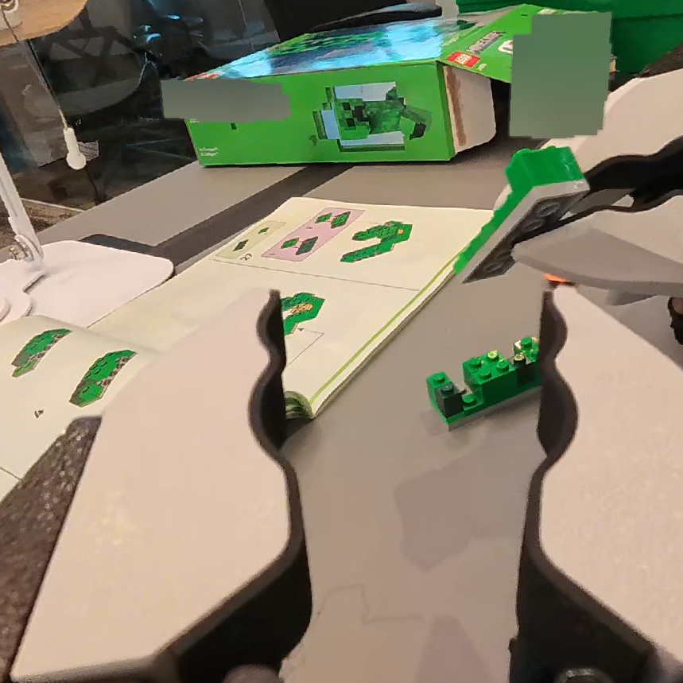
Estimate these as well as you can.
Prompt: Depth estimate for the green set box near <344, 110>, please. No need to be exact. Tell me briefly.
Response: 516 millimetres or so.

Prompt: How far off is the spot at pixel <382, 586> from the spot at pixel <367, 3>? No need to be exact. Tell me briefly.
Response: roughly 1495 millimetres

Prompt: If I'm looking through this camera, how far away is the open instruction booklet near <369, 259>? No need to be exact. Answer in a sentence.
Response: It's roughly 384 millimetres from the lens.

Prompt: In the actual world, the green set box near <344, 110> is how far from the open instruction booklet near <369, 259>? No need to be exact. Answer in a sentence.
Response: They're about 190 millimetres apart.

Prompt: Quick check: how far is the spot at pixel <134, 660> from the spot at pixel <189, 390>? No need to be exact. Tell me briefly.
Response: About 43 millimetres apart.

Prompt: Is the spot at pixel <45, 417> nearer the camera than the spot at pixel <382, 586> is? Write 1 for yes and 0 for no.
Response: 0

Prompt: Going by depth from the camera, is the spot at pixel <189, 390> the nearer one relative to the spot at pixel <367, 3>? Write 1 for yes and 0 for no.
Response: 1

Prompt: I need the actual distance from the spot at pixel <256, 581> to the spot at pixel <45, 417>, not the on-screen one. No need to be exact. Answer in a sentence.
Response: It's about 240 millimetres.

